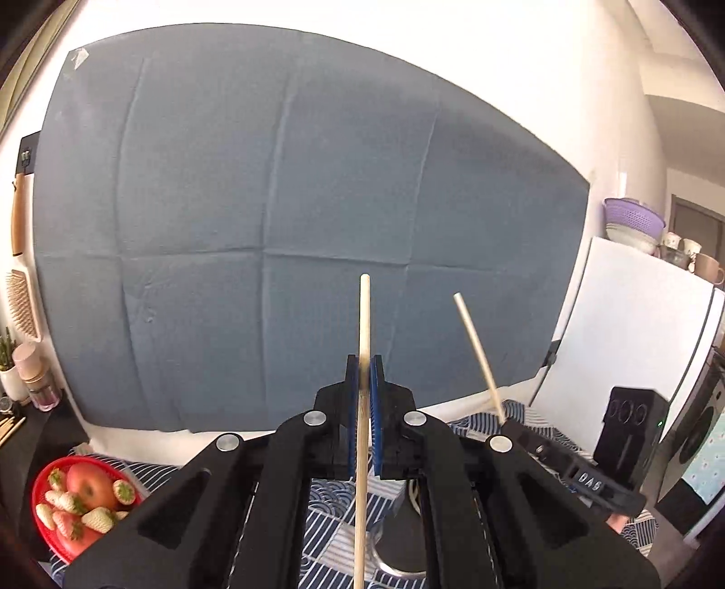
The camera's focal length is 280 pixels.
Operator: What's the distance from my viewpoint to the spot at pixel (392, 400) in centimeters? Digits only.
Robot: 8.6
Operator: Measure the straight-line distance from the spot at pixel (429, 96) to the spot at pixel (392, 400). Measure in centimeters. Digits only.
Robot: 40.5
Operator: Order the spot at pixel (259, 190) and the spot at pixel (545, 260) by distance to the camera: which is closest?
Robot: spot at pixel (259, 190)
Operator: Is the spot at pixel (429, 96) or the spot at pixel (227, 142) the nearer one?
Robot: spot at pixel (227, 142)
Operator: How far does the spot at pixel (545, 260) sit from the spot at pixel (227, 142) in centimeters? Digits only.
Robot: 65.8
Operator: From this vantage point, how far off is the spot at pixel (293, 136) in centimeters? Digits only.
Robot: 28.4
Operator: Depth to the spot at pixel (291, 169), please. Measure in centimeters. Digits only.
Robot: 29.8
